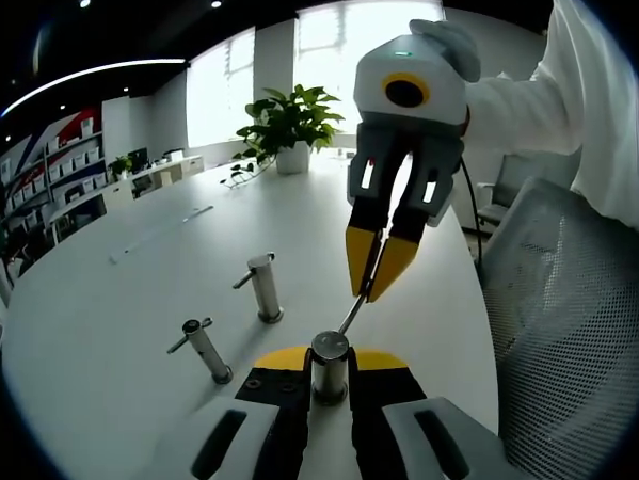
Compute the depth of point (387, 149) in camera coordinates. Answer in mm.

147 millimetres

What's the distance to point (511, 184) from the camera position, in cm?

135.0 centimetres

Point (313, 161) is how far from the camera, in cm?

112.8 centimetres

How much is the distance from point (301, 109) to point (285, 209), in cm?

50.9 centimetres

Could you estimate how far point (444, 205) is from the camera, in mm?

132 millimetres

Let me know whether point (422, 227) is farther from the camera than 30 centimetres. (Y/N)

N

